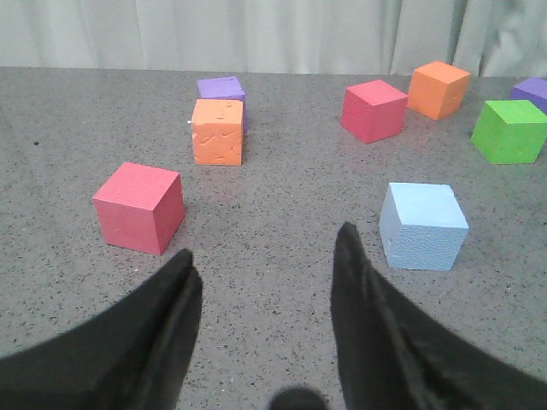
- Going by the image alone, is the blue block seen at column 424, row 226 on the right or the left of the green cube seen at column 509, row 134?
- left
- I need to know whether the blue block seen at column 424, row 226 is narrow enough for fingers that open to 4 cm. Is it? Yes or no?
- no
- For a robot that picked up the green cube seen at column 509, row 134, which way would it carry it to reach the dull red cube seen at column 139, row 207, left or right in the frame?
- left
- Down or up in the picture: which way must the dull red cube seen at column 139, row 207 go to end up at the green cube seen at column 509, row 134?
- up
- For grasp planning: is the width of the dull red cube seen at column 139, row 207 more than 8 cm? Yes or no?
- yes
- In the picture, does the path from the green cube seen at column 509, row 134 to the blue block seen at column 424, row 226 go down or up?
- down
